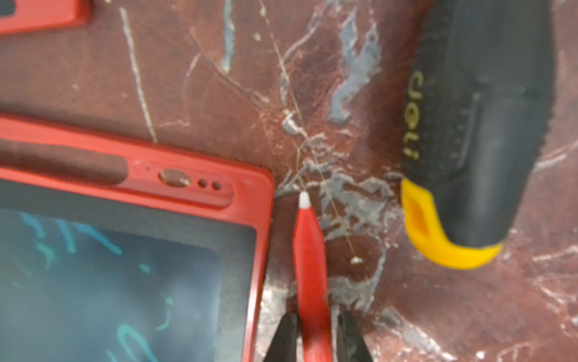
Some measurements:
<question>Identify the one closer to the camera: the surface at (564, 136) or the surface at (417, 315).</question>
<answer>Closer: the surface at (564, 136)</answer>
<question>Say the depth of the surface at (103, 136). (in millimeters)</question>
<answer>That's 84 mm.</answer>
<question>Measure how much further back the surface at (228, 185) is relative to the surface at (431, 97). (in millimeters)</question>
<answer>Depth difference is 32 mm.</answer>
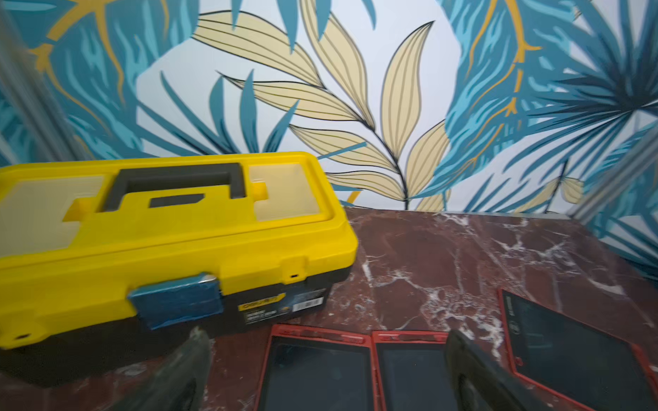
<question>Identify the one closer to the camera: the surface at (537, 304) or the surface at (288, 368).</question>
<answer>Closer: the surface at (288, 368)</answer>
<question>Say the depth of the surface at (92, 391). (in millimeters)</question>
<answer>That's 257 mm.</answer>
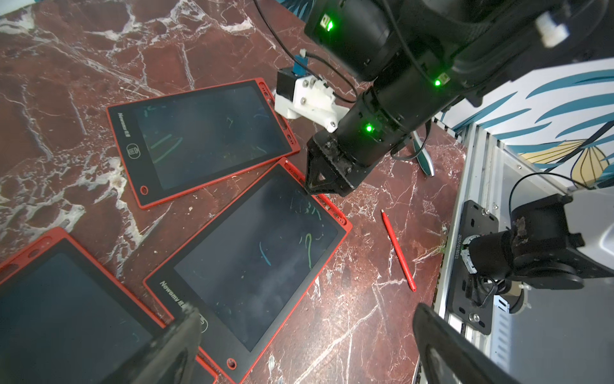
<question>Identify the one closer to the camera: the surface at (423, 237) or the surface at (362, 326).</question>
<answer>Closer: the surface at (362, 326)</answer>
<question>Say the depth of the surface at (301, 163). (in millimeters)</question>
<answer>That's 339 mm.</answer>
